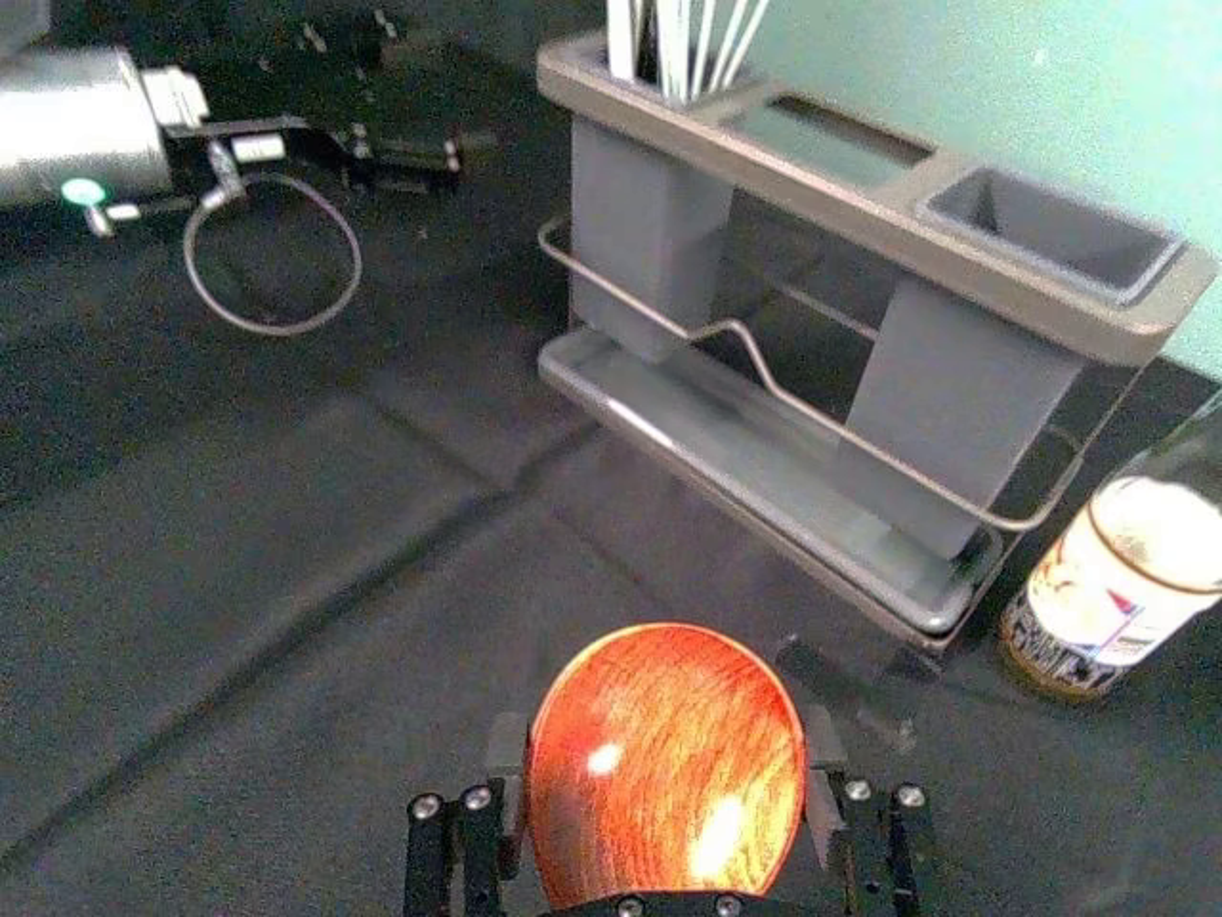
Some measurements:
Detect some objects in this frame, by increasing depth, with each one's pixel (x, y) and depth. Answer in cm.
- gray utensil holder: [1112, 256], 22.8 cm
- glass bottle: [1142, 558], 23.1 cm
- gray utensil holder: [955, 390], 24.5 cm
- gray utensil holder: [646, 220], 30.4 cm

